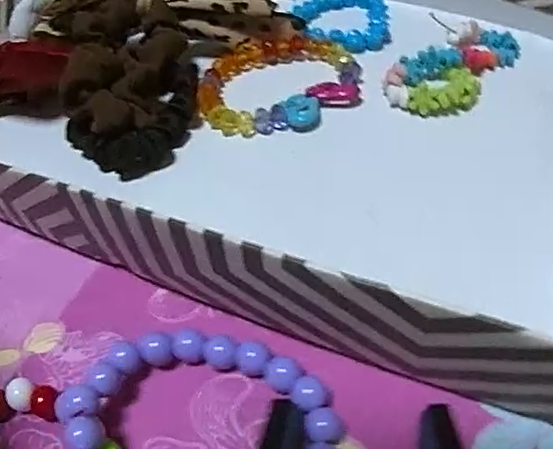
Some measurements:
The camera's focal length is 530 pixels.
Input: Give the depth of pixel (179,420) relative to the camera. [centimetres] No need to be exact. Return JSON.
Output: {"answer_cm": 13}
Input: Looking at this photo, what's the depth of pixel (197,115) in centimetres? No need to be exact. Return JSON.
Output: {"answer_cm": 22}
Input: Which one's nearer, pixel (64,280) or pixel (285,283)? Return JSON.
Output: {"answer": "pixel (285,283)"}
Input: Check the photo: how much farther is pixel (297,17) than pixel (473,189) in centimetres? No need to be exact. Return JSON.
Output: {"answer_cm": 6}
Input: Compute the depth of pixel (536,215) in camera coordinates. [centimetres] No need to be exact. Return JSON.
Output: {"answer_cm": 17}
